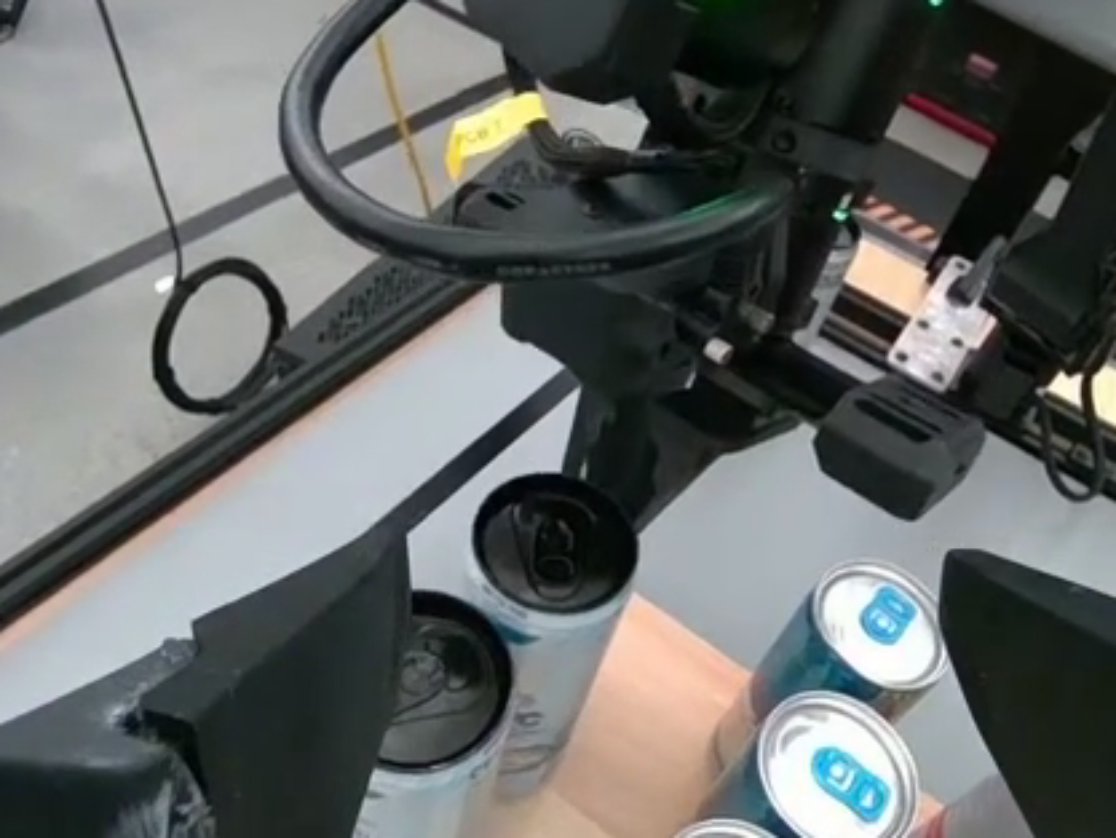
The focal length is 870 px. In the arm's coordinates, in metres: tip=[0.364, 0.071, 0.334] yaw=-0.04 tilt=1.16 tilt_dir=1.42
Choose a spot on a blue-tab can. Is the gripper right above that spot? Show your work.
Blue-tab can: at (860, 646)
Spot straight below the gripper: below the image
Offset right in the image ≈ 0.121 m
Offset up in the image ≈ 0.098 m
Image right, in the arm's axes = (cos(yaw), sin(yaw)) = (cos(-0.04), sin(-0.04)) = (0.999, -0.040)
Image up, in the arm's axes = (-sin(yaw), cos(yaw)) = (0.040, 0.999)
Move = offset right × image right + offset up × image up = 0.121 × (0.999, -0.040) + 0.098 × (0.040, 0.999) = (0.125, 0.093) m
Target = tip + move = (0.364, 0.071) + (0.125, 0.093) = (0.489, 0.164) m
Length of the move = √(0.125² + 0.093²) = 0.156 m
Lined up (within 0.02 m)? 0.156 ≥ 0.02, so no
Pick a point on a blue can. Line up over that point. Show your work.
Blue can: at (817, 783)
Spot straight below the gripper: below the image
Offset right in the image ≈ 0.098 m
Offset up in the image ≈ 0.050 m
Image right, in the arm's axes = (cos(yaw), sin(yaw)) = (cos(-0.04), sin(-0.04)) = (0.999, -0.040)
Image up, in the arm's axes = (-sin(yaw), cos(yaw)) = (0.040, 0.999)
Move = offset right × image right + offset up × image up = 0.098 × (0.999, -0.040) + 0.050 × (0.040, 0.999) = (0.100, 0.046) m
Target = tip + move = (0.364, 0.071) + (0.100, 0.046) = (0.464, 0.117) m
Length of the move = √(0.100² + 0.046²) = 0.110 m
Already lined up (within 0.02 m)? 0.110 ≥ 0.02, so no
